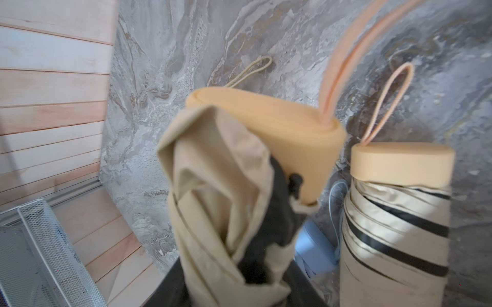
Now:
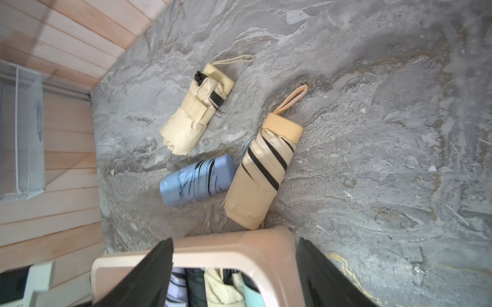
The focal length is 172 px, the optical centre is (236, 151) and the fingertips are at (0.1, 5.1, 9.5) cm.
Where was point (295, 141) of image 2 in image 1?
[452, 183]
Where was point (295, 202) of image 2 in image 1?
[474, 266]
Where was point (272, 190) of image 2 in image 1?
[439, 281]
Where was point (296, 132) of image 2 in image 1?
[446, 168]
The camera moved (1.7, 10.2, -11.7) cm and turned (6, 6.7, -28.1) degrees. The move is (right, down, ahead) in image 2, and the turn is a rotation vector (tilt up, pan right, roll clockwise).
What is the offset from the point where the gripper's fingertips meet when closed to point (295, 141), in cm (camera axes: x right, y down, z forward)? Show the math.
Match in image 1: (452, 183)
Lens distortion: small
Without the rotation = (452, 183) rotated by (-6, -6.7, 28.1) degrees = (377, 284)
Shift in y = 284 − 141 = 143 px
Pixels from centre = 284 − 151 = 133 px
Depth = (focal length × move down − pixels from centre × move ahead) ÷ shift = (172 × 10.2 − 133 × (-11.7)) ÷ 143 = (1754.4 − (-1556.1)) ÷ 143 = 3310.5 ÷ 143 = 23.2 cm
Right of the camera ≈ 8.0 cm
Down from the camera ≈ -1.2 cm
From the fingertips = (right, down, depth) − fingertips = (8.0, -1.2, 23.2) − (0.1, 5.1, 9.5) = (7.9, -6.3, 13.7) cm
Would the fingertips close on that exact spot? no
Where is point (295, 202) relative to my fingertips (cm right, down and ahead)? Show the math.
Match in image 1: (474, 266)
Lens distortion: small
Without the rotation = (474, 266) rotated by (-6, -6.7, 28.1) degrees = (365, 372)
Shift in y = 372 − 202 = 170 px
Pixels from centre = 372 − 151 = 221 px
Depth = (focal length × move down − pixels from centre × move ahead) ÷ shift = (172 × 10.2 − 221 × (-11.7)) ÷ 170 = (1754.4 − (-2585.7)) ÷ 170 = 4340.1 ÷ 170 = 25.5 cm
Right of the camera ≈ 8.7 cm
Down from the camera ≈ 7.0 cm
From the fingertips = (right, down, depth) − fingertips = (8.7, 7.0, 25.5) − (0.1, 5.1, 9.5) = (8.6, 1.9, 16.0) cm
Would the fingertips close on that exact spot? no
